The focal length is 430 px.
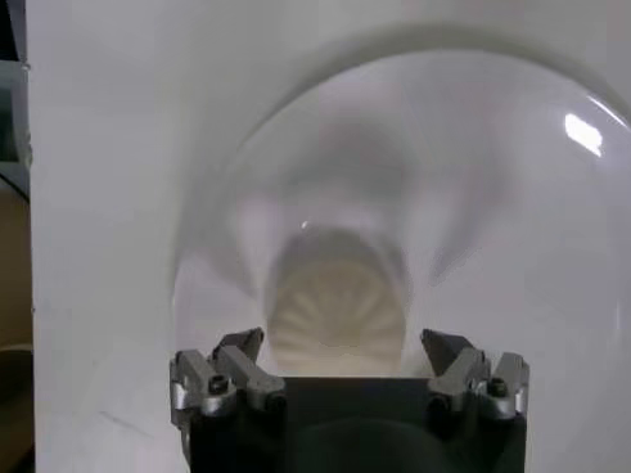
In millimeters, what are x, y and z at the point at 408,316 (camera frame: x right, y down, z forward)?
(56, 49, 258)

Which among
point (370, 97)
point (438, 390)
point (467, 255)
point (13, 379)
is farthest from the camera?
point (13, 379)

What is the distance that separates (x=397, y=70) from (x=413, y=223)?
3.36 inches

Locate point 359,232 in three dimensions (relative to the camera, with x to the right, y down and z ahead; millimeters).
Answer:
(26, -3, 249)

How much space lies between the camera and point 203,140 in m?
0.247

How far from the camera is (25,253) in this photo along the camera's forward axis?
90.9 cm

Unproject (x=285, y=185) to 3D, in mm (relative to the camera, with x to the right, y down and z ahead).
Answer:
(-16, -28, 237)

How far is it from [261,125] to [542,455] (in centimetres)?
27.2

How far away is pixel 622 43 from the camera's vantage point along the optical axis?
252 mm

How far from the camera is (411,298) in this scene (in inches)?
10.10

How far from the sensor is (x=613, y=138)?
241 millimetres

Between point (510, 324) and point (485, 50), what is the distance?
0.544ft

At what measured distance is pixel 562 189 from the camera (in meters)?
0.251

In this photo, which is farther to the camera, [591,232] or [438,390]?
[591,232]

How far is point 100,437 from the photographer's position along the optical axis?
257 millimetres

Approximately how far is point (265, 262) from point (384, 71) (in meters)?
0.124

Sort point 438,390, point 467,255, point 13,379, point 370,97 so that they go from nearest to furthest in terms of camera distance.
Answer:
1. point 438,390
2. point 370,97
3. point 467,255
4. point 13,379

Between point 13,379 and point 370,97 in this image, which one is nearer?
point 370,97

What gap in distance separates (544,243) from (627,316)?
0.074m

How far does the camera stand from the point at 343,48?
0.805ft

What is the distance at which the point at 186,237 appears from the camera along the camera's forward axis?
250 mm

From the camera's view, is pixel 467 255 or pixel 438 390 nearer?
pixel 438 390

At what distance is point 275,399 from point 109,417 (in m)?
0.165
